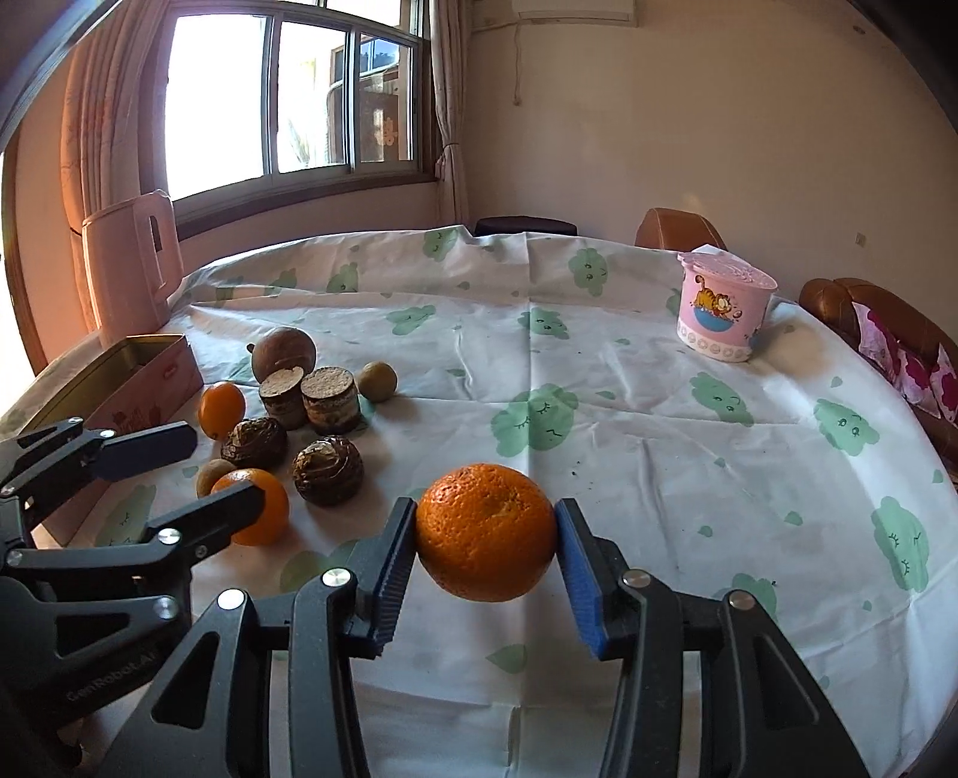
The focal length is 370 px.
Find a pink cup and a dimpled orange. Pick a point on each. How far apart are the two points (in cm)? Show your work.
Pink cup: at (726, 292), depth ~ 25.4 cm
Dimpled orange: at (484, 519), depth ~ 10.0 cm
Offset across the image ~ 24.8 cm
Depth offset = 25.4 - 10.0 = 15.4 cm
Total distance = sqrt(offset across the image**2 + depth offset**2) = sqrt(24.8**2 + 15.4**2) = 29.2 cm
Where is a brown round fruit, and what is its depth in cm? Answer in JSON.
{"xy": [284, 347], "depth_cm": 21.4}
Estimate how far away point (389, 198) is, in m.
1.745
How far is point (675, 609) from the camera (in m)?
0.062
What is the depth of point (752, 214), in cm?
159.0
